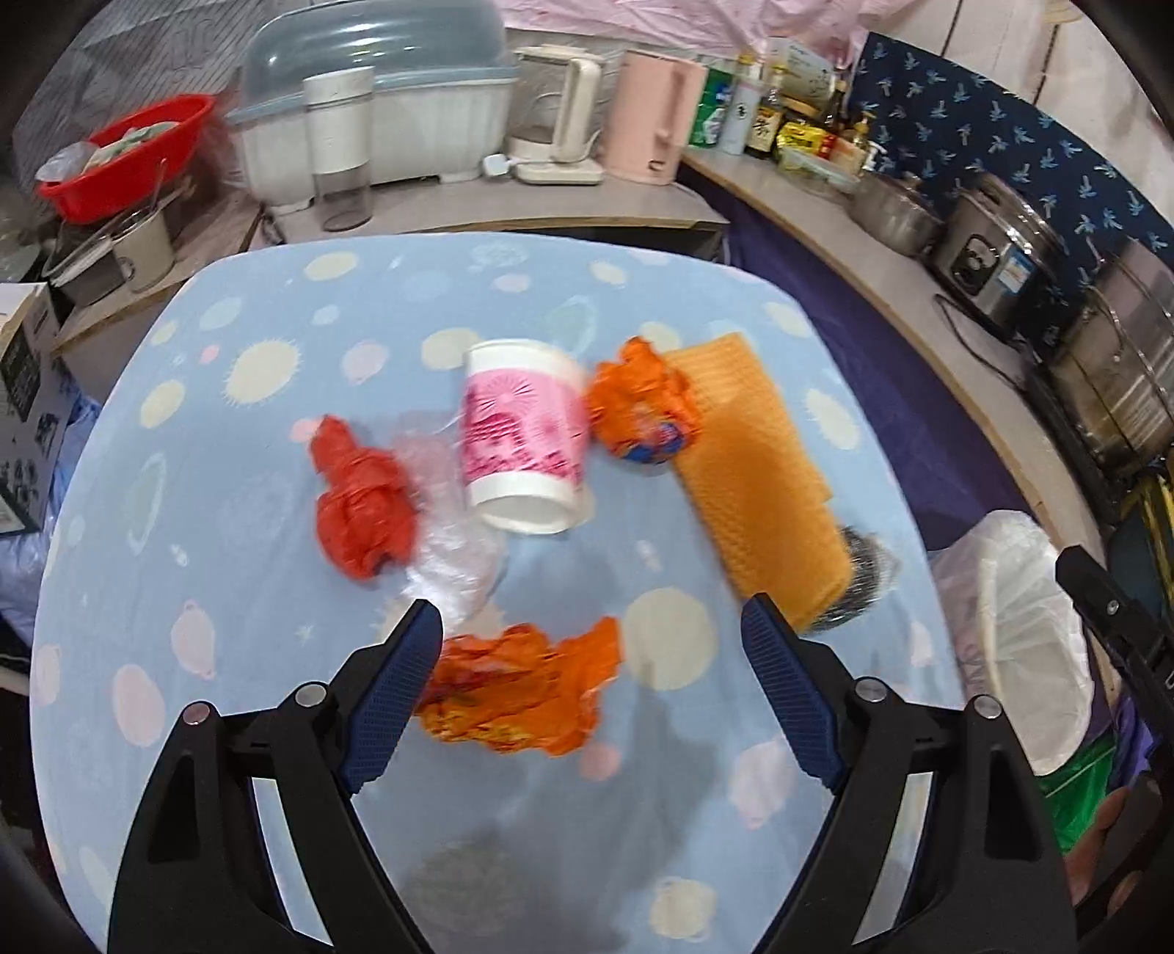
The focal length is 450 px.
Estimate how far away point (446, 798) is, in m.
0.152
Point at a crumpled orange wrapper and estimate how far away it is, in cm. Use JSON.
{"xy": [520, 694], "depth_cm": 15.4}
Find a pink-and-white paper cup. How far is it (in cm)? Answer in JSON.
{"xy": [524, 448], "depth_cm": 19.9}
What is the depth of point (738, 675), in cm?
20.8
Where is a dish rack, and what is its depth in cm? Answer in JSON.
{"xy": [381, 118], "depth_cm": 38.2}
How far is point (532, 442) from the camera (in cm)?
20.1
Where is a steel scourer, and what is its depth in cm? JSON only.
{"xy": [866, 580], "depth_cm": 19.5}
